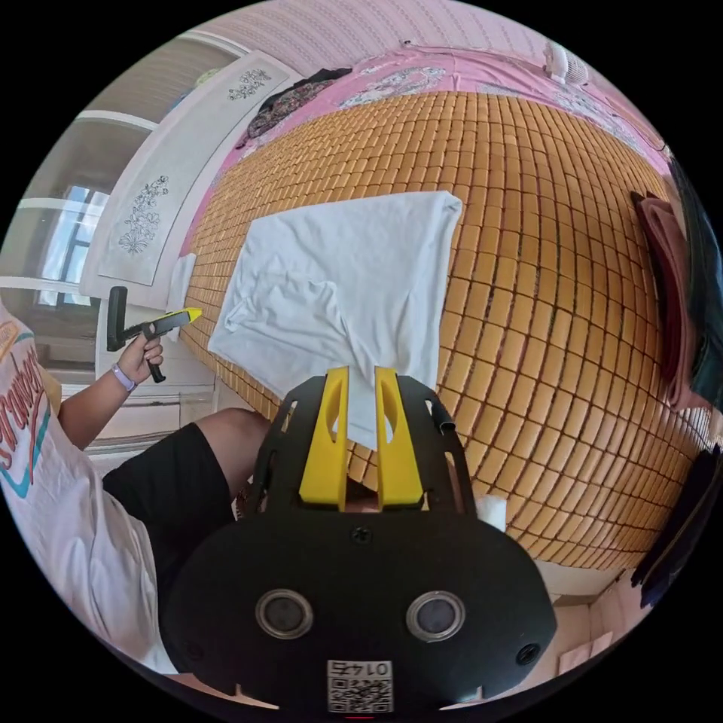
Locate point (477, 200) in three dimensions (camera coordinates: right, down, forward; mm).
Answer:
(145, -211, 192)

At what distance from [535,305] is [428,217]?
0.158m

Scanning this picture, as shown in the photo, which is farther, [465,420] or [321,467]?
[465,420]

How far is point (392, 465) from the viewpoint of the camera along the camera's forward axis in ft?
0.218

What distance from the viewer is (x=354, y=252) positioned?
263 mm

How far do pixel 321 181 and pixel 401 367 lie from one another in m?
0.391

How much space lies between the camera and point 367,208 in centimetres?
25.8

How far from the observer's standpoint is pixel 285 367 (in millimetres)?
304

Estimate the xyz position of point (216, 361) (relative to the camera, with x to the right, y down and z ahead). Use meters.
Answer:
(-0.339, -0.017, 0.421)

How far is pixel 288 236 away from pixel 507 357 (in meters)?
0.387

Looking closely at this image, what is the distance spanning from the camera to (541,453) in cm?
15.7

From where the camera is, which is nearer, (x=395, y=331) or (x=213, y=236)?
(x=395, y=331)

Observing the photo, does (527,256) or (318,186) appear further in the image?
(318,186)

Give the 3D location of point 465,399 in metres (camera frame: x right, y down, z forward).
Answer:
(0.104, 0.031, 0.197)

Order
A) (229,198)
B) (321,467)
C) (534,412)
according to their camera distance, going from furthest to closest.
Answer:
(229,198) → (534,412) → (321,467)

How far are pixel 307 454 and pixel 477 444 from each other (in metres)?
0.187

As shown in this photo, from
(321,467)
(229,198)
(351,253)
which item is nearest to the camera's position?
(321,467)

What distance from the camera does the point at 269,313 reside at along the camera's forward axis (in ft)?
1.080

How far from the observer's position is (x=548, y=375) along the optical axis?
0.159 m

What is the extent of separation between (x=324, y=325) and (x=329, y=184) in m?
0.281

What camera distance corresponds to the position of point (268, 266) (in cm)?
34.0

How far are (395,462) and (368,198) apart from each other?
34.6 centimetres

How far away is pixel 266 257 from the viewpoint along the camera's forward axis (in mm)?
345
